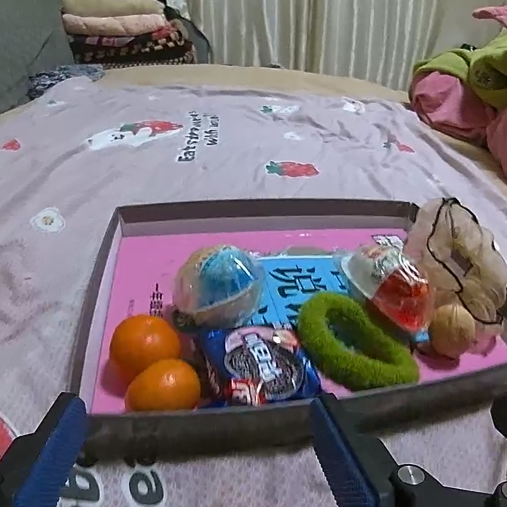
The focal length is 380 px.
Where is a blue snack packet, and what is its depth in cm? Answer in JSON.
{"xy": [253, 364], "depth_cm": 18.1}
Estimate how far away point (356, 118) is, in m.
0.701
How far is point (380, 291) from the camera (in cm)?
21.2
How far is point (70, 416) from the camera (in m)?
0.103
